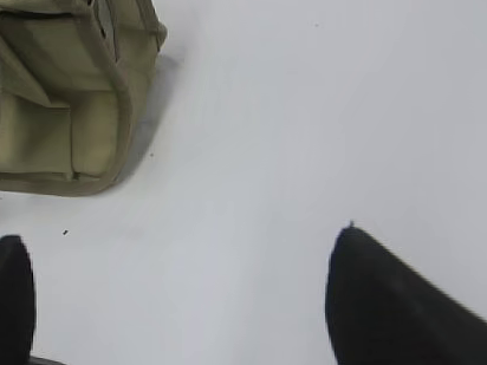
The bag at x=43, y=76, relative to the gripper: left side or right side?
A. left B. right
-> A
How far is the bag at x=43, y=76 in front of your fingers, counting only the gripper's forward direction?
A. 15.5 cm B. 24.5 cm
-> B
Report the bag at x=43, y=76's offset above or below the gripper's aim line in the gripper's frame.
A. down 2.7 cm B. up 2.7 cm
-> A
